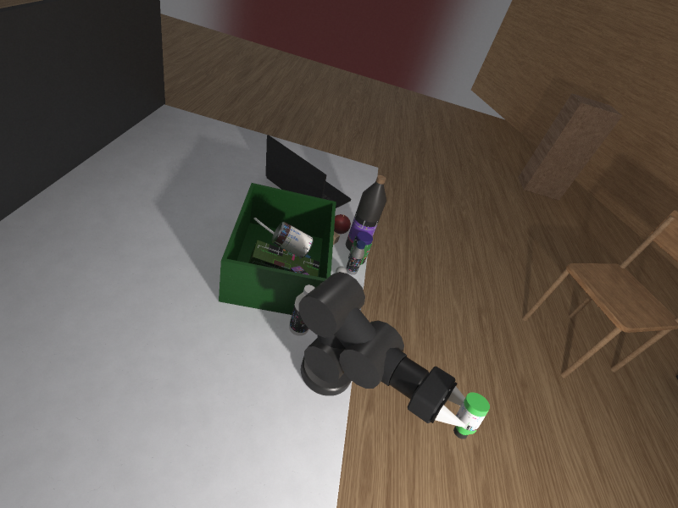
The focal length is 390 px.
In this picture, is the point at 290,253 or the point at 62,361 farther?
the point at 290,253

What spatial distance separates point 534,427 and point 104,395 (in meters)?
1.790

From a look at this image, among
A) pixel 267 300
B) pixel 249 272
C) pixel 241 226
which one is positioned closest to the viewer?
pixel 249 272

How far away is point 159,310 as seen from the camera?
1.071 meters

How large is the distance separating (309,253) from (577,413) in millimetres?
1618

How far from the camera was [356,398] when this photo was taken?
169.8 cm

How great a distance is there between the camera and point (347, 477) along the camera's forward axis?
4.769ft

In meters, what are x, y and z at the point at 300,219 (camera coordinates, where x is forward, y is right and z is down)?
(1.413, -0.141, -0.126)

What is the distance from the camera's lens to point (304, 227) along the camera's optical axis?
4.711 feet

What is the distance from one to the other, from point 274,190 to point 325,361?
2.152ft

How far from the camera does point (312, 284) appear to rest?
1079 mm

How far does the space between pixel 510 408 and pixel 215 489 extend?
1.535m

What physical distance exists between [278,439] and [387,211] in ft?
7.115

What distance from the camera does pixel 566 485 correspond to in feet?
5.378

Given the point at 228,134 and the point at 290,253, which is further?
the point at 228,134

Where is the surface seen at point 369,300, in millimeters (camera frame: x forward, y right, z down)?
(2149, 167, 262)

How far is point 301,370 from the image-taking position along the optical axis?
1.028 metres

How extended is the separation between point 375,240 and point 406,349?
837 mm

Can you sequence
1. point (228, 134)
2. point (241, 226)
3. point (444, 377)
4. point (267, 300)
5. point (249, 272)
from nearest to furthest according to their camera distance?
1. point (444, 377)
2. point (249, 272)
3. point (267, 300)
4. point (241, 226)
5. point (228, 134)

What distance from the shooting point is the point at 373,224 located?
136.9cm

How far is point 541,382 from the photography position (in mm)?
2021

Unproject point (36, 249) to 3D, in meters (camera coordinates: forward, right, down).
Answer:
(1.120, -0.876, -0.014)

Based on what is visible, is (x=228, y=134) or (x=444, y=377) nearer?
(x=444, y=377)
